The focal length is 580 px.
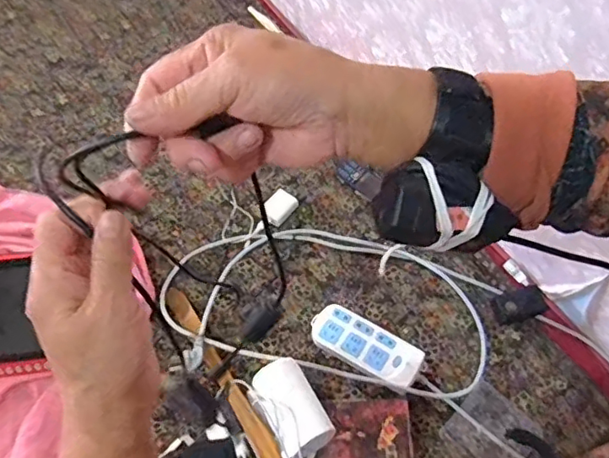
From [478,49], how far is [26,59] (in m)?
1.01

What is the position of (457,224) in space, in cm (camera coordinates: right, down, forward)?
(8.1, -0.2, 29.9)

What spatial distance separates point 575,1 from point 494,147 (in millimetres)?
472

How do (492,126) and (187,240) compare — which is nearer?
(492,126)

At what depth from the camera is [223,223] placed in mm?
1086

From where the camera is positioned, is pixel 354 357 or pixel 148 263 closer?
pixel 354 357

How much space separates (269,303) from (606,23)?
657 millimetres

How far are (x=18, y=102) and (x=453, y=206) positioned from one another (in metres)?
1.21

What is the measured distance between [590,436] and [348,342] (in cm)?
39.6

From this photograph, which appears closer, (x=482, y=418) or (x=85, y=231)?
(x=85, y=231)

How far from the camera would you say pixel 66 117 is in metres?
1.25

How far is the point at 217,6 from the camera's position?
1.36 m

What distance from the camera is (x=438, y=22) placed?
0.90 m

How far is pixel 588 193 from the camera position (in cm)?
31.1

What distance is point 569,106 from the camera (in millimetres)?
295

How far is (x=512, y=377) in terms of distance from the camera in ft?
2.98

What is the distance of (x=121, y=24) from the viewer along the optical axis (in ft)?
4.49

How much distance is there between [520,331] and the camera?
939 mm

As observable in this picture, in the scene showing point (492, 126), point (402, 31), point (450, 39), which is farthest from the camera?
point (402, 31)

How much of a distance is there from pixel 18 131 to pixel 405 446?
97.7 centimetres

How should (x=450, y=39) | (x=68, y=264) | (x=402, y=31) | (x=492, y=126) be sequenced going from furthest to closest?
(x=402, y=31) → (x=450, y=39) → (x=68, y=264) → (x=492, y=126)

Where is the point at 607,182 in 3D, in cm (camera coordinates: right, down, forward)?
(16.6, -2.5, 30.4)

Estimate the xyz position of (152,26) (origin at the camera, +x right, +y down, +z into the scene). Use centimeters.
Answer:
(-34.9, -46.6, 135.6)
